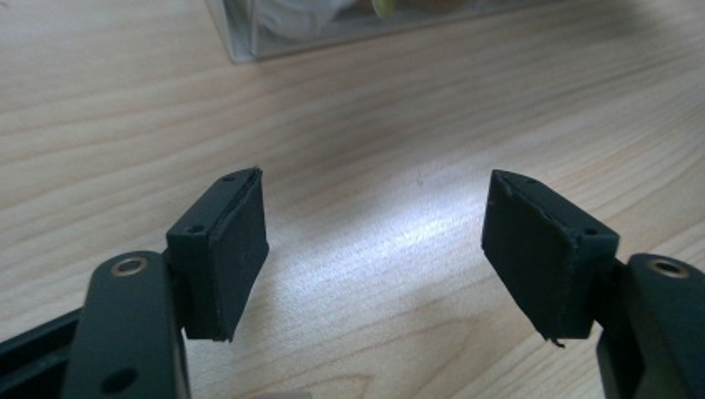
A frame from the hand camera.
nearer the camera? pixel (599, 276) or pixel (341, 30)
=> Pretty sure it's pixel (599, 276).
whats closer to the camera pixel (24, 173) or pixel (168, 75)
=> Pixel (24, 173) is closest.
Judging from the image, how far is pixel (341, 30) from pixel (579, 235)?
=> Estimated: 5.5 in.
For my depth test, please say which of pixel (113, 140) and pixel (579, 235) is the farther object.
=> It would be pixel (113, 140).
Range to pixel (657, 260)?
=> I'd say 2.6 in.
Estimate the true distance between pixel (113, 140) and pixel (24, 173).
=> approx 1.2 in
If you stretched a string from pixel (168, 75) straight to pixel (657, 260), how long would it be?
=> Close to 6.8 in.
